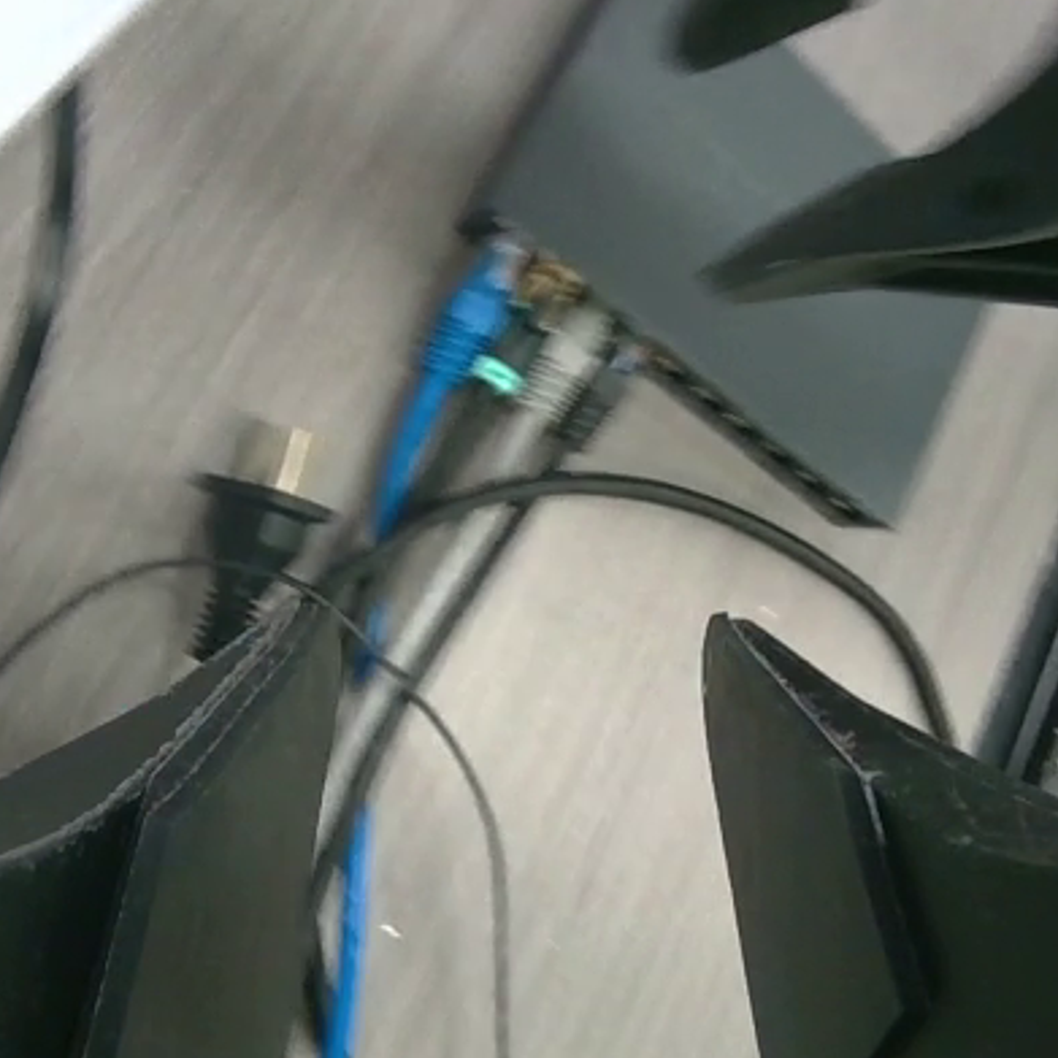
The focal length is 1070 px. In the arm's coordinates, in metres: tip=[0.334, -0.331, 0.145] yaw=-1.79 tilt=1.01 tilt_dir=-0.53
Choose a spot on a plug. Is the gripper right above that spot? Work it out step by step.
Plug: at (258, 518)
Going straight down, the gripper lands at: (294, 606)
Offset right in the picture ≈ -0.015 m
Offset up in the picture ≈ 0.020 m
Picture right, in the arm's axes = (cos(yaw), sin(yaw)) = (cos(-1.79), sin(-1.79)) = (-0.217, -0.976)
Picture up, in the arm's axes = (-sin(yaw), cos(yaw)) = (0.976, -0.217)
Move = offset right * picture right + offset up * picture up = -0.015 * (-0.217, -0.976) + 0.020 * (0.976, -0.217) = (0.023, 0.010) m
Goal = tip + move = (0.334, -0.331) + (0.023, 0.010) = (0.357, -0.321) m
Length of the move = sqrt(0.023^2 + 0.010^2) = 0.025 m
Lined up (within 0.02 m)? 0.025 >= 0.02, so no
